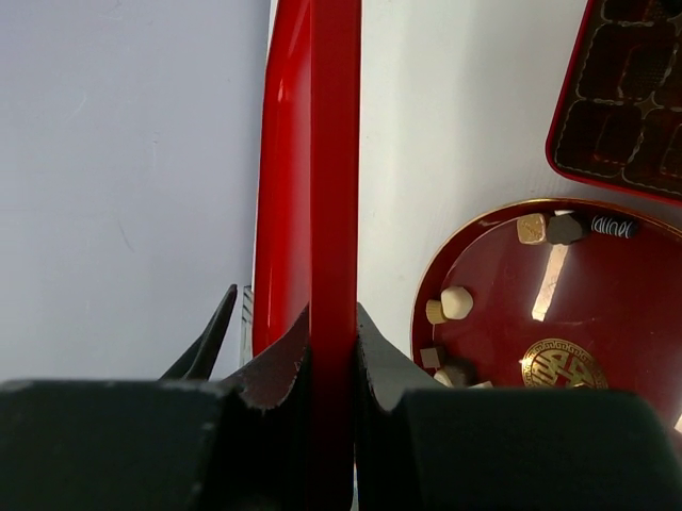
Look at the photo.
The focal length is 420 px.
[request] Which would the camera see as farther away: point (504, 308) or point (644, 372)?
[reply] point (504, 308)
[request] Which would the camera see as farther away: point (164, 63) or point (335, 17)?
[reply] point (164, 63)
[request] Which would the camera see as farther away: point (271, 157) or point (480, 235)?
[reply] point (480, 235)
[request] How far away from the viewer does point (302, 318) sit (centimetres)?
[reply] 11.6
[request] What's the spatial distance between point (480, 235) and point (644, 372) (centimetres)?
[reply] 16.2
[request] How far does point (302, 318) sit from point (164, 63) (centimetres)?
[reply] 63.4
